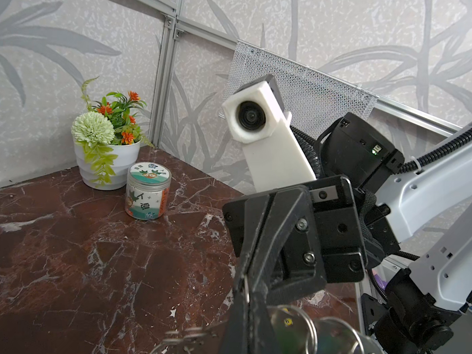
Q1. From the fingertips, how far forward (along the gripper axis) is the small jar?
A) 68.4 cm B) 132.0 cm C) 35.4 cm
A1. C) 35.4 cm

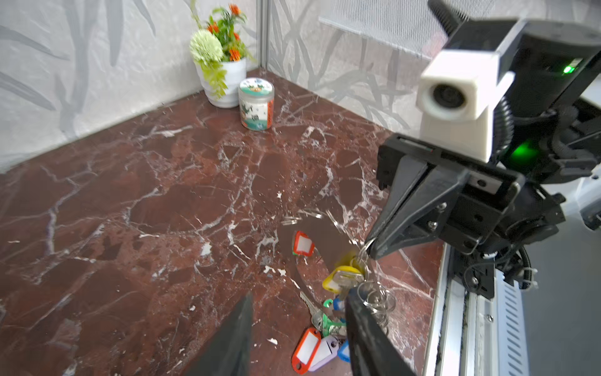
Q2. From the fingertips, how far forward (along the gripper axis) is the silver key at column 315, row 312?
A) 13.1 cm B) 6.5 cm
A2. A) 13.1 cm

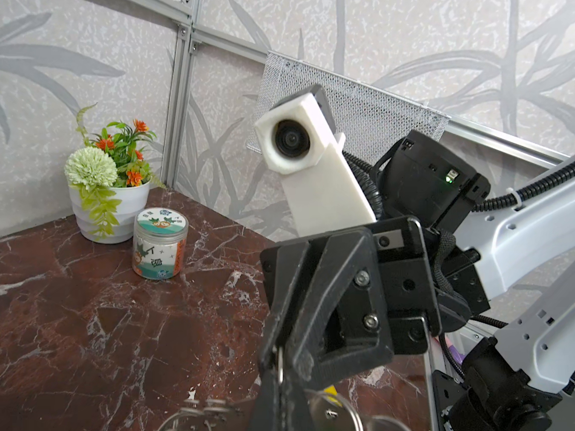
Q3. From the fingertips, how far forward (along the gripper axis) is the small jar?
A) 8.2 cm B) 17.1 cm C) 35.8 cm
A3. C) 35.8 cm

